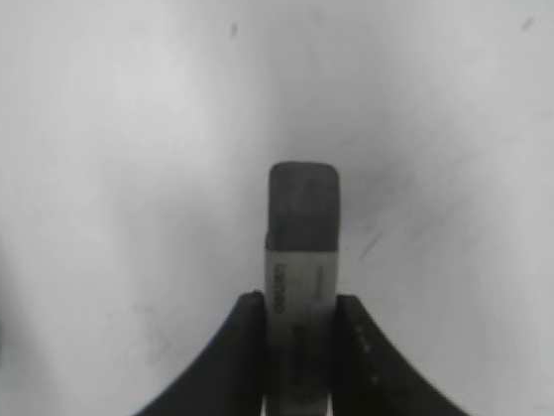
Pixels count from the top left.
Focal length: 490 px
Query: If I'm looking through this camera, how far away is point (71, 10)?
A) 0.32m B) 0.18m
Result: B) 0.18m
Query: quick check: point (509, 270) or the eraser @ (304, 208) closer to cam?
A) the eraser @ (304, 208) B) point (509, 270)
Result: A) the eraser @ (304, 208)
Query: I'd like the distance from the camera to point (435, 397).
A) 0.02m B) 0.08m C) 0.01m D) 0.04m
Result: B) 0.08m
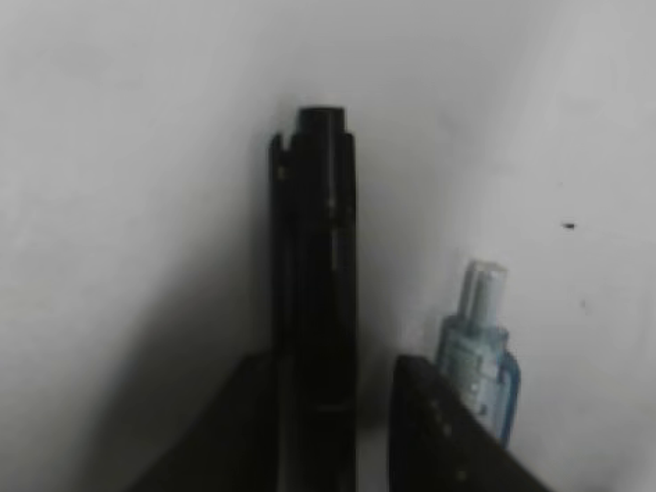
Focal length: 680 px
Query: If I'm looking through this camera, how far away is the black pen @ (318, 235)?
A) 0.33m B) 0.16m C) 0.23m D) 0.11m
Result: D) 0.11m
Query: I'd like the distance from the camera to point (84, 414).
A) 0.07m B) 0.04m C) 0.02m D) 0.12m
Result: D) 0.12m
